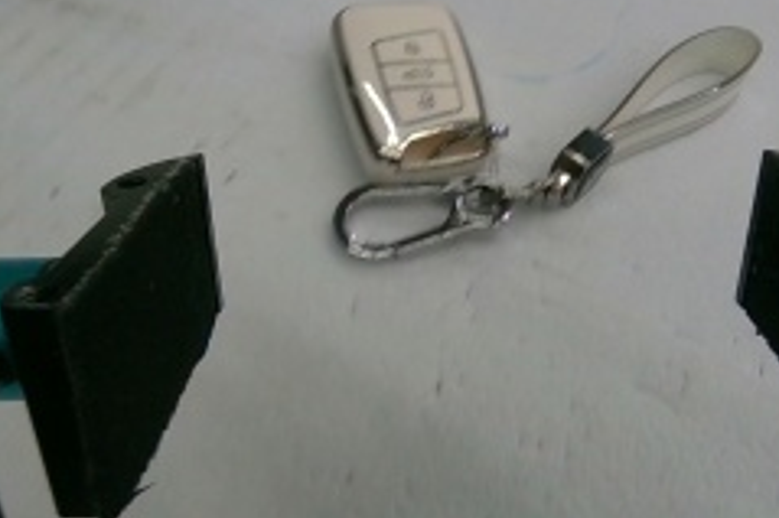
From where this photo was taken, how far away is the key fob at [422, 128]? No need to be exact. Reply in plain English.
The distance between the lens and the key fob at [422, 128] is 19 centimetres.

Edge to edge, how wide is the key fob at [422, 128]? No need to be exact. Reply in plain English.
The physical width of the key fob at [422, 128] comes out to 4 centimetres.

